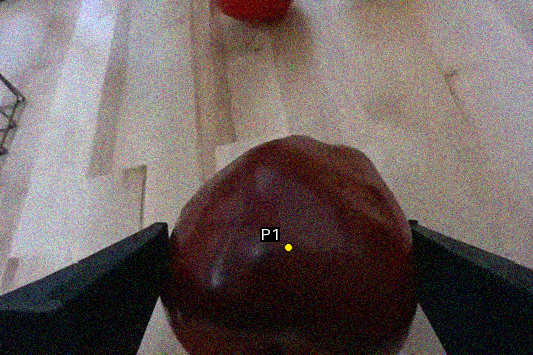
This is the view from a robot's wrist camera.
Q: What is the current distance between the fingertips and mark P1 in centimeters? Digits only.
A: 3.4
